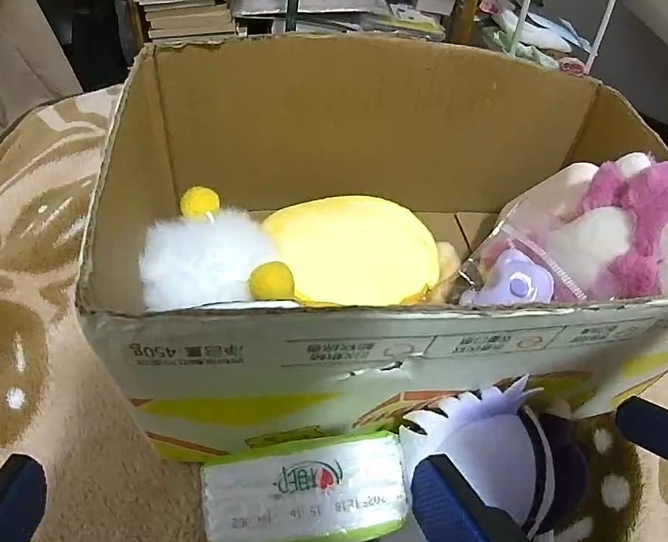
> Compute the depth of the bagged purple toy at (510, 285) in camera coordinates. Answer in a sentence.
That's 17.0 cm.
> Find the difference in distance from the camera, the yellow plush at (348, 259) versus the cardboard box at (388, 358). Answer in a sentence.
The yellow plush at (348, 259) is farther by 8.0 cm.
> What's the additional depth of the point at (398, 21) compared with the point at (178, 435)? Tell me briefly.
Something like 74.9 cm.
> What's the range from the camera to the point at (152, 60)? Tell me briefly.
Close to 17.4 cm.
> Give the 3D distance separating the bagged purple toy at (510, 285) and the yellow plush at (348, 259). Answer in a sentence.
It comes to 6.7 cm.
